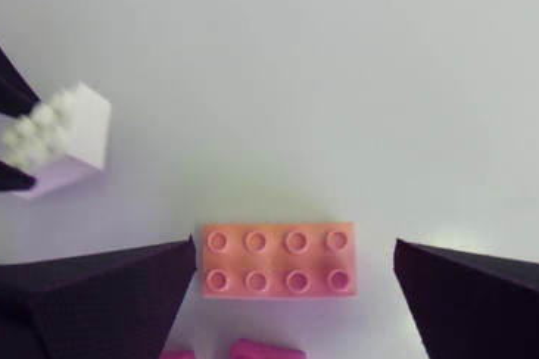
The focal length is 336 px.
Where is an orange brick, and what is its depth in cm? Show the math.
Location: (278, 265)
Edges: (277, 225), (278, 300)
Size in pixels = √((278 - 277)² + (300 - 225)²) = 75 px
Actual size ≈ 3.1 cm
Distance = focal length × actual size / size in pixels = 336 × 3.1 / 75 = 13.9 cm
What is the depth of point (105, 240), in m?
0.150
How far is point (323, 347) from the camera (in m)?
0.135
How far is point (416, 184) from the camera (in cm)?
15.8
